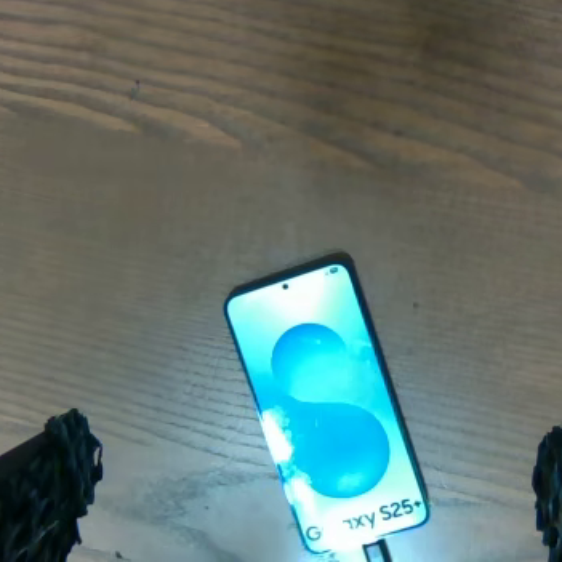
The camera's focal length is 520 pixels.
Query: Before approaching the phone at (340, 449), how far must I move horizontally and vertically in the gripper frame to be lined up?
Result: 0.6 inches to the right, 5.7 inches down.
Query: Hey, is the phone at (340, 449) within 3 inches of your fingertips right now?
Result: No.
